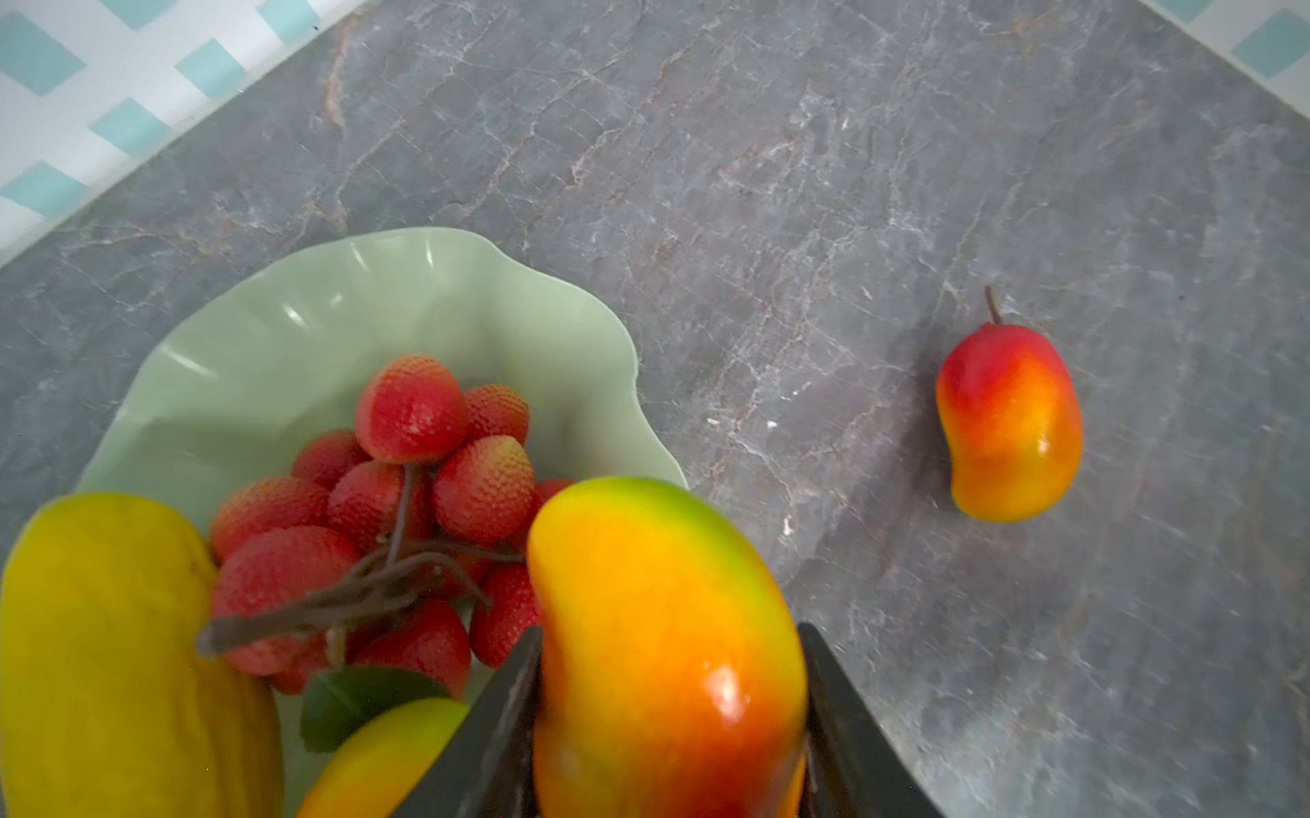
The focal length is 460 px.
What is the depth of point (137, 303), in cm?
25.0
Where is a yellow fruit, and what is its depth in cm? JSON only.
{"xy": [138, 731], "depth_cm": 12.0}
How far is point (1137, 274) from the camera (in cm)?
24.7
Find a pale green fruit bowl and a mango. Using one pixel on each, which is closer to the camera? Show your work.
Pale green fruit bowl: pixel (252, 379), depth ≈ 19.3 cm
Mango: pixel (671, 714), depth ≈ 6.4 cm
Comparison: 6.4 < 19.3
Closer: mango
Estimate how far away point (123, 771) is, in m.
0.117
